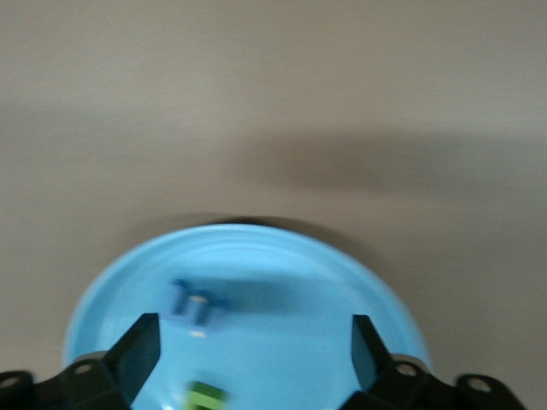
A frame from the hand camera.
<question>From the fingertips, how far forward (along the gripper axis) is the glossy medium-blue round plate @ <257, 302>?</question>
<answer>1.1 inches</answer>
